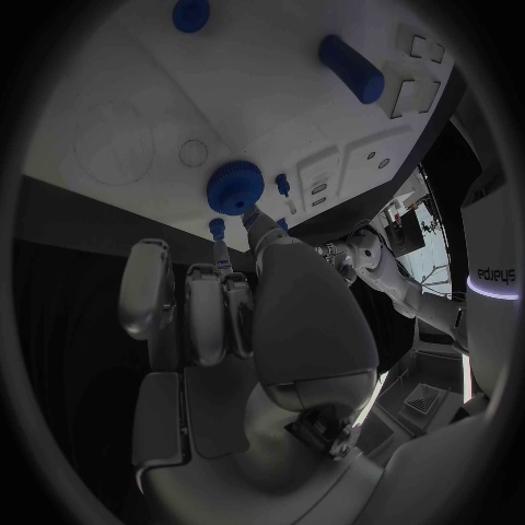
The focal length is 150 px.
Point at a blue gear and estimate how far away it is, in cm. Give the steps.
Location: (235, 186)
Edges: (235, 161), (235, 214)
Size in the image = 214 - 161 = 53 px
True size ≈ 4.7 cm
Distance = focal length · true size / size in the image = 150 · 4.7 / 53 = 13.3 cm
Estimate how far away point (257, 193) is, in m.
0.143
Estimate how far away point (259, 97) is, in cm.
6.7
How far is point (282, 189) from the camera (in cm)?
15.8
